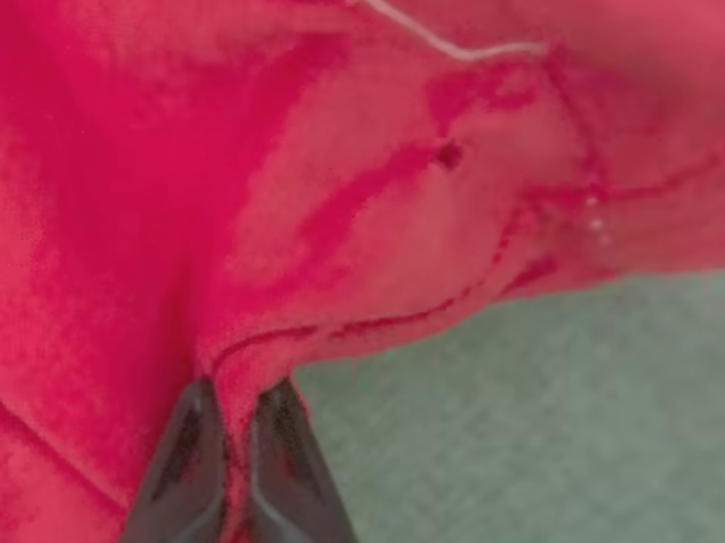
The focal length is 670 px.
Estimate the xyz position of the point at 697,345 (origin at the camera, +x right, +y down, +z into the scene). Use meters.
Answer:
(0.053, 0.012, 0.123)

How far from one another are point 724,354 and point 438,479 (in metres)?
0.050

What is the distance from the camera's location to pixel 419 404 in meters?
0.126

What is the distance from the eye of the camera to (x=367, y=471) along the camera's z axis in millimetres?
128

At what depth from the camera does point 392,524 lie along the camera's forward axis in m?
0.128

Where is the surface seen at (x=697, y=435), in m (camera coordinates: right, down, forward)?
(0.054, 0.027, 0.124)

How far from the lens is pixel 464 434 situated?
0.414 feet

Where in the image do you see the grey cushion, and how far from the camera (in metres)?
(713, 497), 0.125 metres

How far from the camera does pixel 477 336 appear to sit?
12.4 centimetres

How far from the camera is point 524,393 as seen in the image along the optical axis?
0.125 metres

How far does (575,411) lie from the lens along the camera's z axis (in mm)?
125

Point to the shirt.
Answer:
(112, 62)

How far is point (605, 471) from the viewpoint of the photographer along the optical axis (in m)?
0.125
